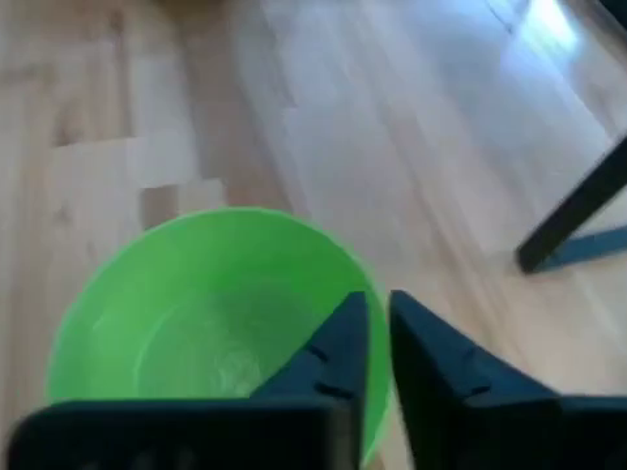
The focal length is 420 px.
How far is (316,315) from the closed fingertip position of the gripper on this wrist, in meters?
0.096

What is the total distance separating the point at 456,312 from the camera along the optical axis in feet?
0.681

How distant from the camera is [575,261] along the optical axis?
22.5 cm

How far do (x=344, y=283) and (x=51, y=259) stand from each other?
0.470 feet

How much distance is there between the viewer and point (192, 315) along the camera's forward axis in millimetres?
198

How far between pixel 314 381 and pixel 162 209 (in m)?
0.189

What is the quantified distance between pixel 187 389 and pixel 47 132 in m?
0.172

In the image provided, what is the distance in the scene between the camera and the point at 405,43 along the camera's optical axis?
0.314 m

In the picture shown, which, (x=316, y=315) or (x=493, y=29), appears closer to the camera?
(x=316, y=315)

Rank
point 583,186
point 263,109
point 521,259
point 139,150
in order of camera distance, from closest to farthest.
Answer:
point 583,186, point 521,259, point 139,150, point 263,109

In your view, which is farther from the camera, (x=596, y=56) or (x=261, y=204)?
(x=596, y=56)

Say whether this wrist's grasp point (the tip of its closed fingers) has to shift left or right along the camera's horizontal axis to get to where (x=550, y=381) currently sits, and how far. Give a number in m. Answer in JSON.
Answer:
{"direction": "right", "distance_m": 0.095}

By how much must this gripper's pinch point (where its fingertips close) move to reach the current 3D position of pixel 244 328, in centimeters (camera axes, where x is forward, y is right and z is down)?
(8.9, -4.9, 2.4)

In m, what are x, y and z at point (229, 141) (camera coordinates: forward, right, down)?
(0.255, -0.050, -0.055)

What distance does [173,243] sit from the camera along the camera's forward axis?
0.609 ft

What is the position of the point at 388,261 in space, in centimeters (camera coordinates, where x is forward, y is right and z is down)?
(22.0, 4.0, 1.4)

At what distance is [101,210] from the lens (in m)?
0.226

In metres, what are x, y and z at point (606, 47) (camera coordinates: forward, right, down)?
(0.332, 0.242, -0.155)

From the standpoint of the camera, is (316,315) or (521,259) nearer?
(316,315)

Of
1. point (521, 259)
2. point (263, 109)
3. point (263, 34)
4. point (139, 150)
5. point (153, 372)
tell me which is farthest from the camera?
point (263, 34)

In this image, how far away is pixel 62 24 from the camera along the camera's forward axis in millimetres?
299

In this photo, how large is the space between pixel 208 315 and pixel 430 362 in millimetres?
149

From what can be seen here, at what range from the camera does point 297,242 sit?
18.8 centimetres

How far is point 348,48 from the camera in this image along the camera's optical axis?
307mm

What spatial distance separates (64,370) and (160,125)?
0.150 m

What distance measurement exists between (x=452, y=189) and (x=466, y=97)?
85mm

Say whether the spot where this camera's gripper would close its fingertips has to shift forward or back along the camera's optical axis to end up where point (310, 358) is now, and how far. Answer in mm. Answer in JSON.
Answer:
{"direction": "back", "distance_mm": 39}
